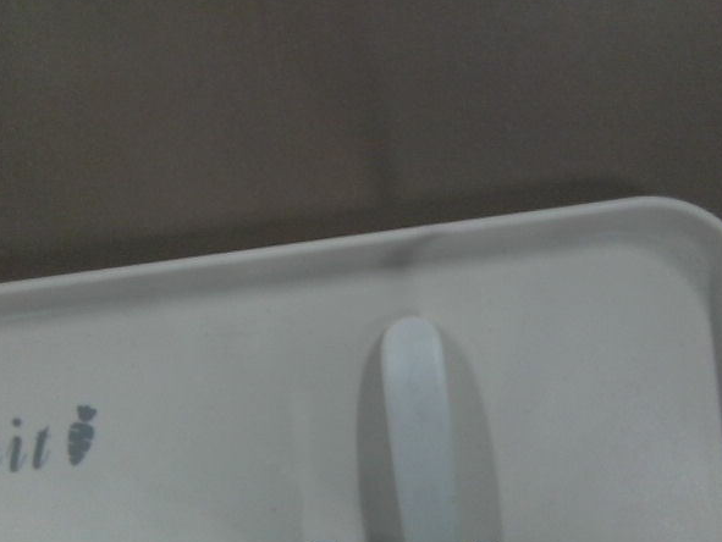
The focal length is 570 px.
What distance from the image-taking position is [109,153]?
0.533 ft

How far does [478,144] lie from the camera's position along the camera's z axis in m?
0.165

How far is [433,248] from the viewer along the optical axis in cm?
16.2

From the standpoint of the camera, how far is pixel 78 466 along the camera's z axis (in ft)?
0.532

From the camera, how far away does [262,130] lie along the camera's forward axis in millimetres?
164

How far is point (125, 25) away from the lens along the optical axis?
0.531 feet

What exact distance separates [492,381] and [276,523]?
75 millimetres

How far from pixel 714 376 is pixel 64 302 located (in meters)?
0.189

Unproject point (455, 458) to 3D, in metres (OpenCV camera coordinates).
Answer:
(0.027, 0.054, 0.165)

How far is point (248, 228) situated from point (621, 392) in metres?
0.119

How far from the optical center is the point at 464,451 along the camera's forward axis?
0.165 meters

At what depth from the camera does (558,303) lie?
0.542 ft

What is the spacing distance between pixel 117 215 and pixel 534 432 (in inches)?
5.35

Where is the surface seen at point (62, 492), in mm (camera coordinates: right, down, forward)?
(-85, 63, 162)

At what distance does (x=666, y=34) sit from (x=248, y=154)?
0.128 metres

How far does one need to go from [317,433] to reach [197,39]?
118 millimetres

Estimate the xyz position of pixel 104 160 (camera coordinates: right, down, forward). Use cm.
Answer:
(-7.3, -3.2, 16.3)

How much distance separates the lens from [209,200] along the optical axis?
0.536ft
